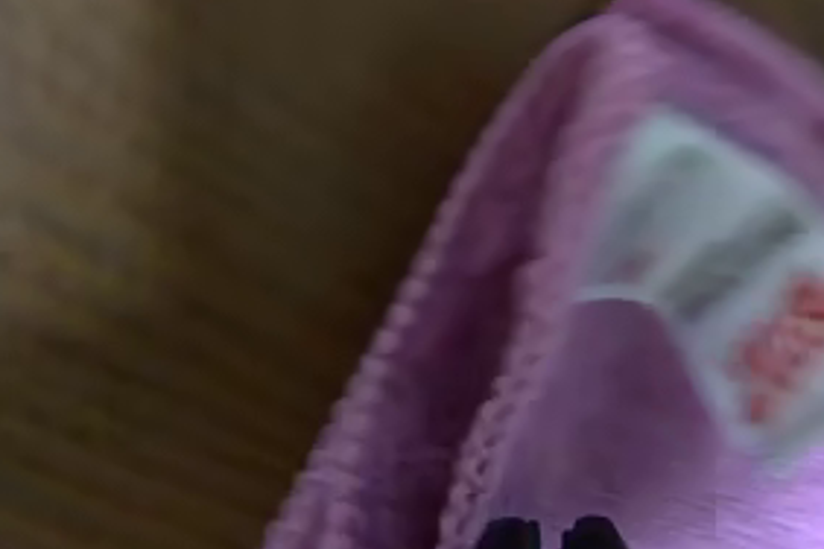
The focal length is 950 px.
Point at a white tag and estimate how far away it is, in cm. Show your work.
Location: (726, 252)
Edges: (684, 357), (819, 211)
Apparent size = sqrt((819 - 684)^2 + (357 - 211)^2) = 199 px
Actual size: about 2.4 cm
Distance = focal length * actual size / apparent size = 950 * 2.4 / 199 = 11.5 cm
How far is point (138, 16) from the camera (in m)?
0.080
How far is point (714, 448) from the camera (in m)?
0.119
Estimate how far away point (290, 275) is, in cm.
9.2
